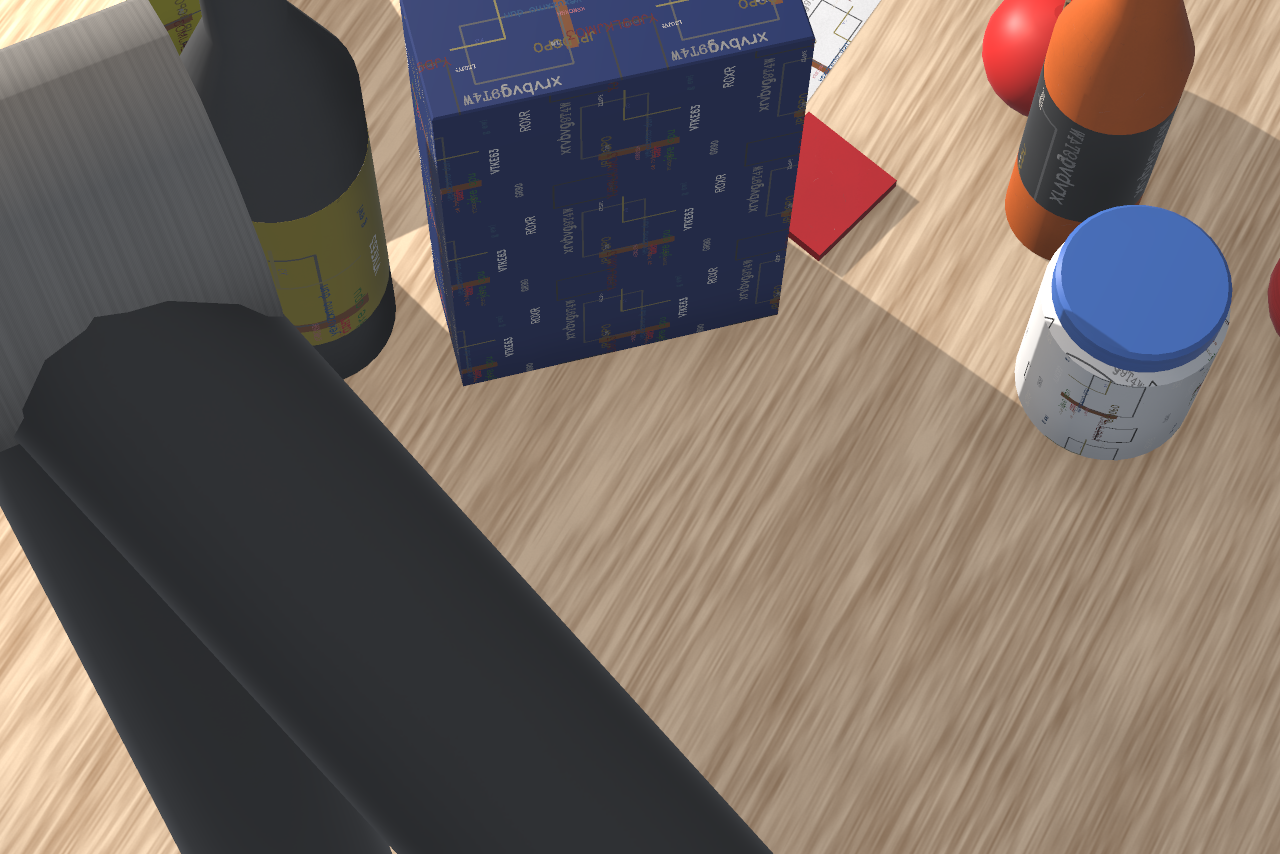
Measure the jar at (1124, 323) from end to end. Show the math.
Real size ~ 11.9 cm
Edges: (1063, 447), (1179, 215)
Size in the image = sqrt((1179 - 1063)**2 + (447 - 215)**2) = 259 px
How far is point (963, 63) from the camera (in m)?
1.216
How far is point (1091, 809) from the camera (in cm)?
106.2
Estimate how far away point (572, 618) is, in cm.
109.5
